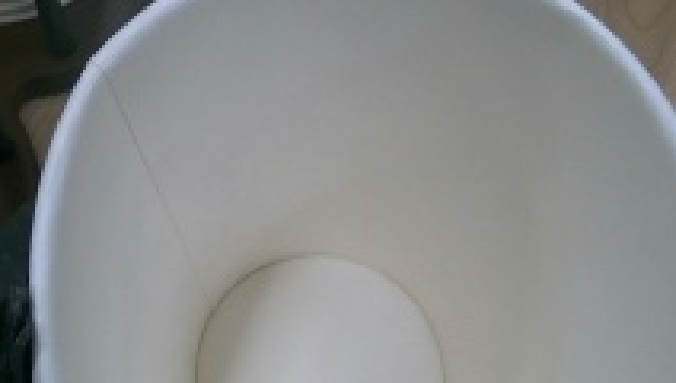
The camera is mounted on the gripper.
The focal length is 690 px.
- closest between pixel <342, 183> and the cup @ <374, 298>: Pixel <342, 183>
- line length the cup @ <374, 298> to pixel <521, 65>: 6.2 centimeters
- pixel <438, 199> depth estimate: 10.5 centimeters
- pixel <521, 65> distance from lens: 8.4 centimeters
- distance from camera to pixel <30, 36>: 20.0 centimeters
